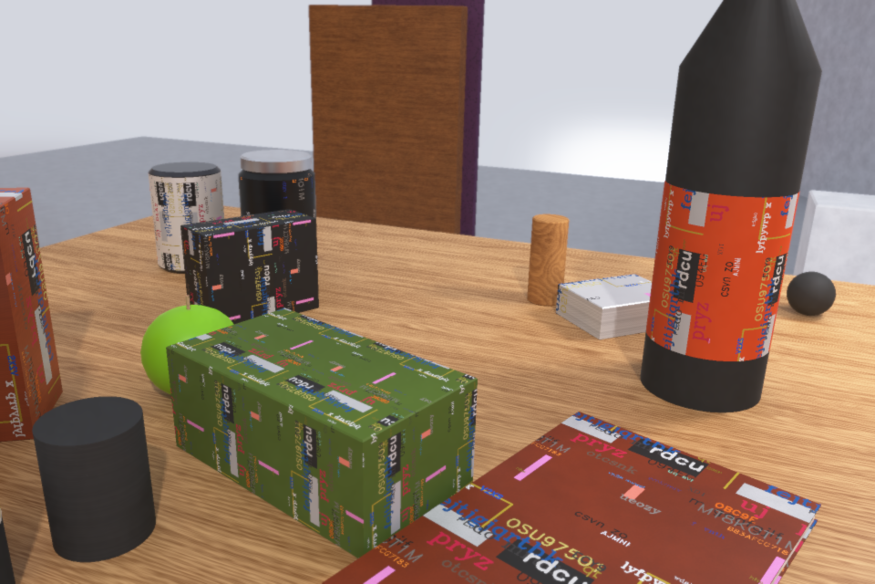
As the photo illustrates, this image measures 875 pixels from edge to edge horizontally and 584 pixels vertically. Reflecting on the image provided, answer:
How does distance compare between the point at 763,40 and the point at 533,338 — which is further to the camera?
the point at 533,338

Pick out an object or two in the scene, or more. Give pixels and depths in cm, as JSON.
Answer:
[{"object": "box", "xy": [324, 423], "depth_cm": 35.5}]

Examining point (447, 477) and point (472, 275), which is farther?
point (472, 275)

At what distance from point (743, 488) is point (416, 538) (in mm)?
189

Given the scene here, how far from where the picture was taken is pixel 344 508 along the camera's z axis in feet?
1.187

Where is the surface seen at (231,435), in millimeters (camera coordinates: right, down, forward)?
(-117, 81, 414)

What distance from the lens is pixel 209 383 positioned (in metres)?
0.415

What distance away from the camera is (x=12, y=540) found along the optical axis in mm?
372

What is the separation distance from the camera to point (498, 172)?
5136 millimetres

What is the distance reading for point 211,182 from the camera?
2.531 ft

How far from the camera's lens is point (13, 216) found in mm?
444

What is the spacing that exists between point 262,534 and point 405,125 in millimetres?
2881

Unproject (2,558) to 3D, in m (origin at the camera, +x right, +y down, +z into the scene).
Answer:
(-0.191, 0.117, 0.321)

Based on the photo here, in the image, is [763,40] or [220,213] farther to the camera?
[220,213]

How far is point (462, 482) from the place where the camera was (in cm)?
41.9

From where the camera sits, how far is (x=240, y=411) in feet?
1.317

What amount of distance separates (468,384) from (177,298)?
0.418 meters

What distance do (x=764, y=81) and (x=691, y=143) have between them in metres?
0.056
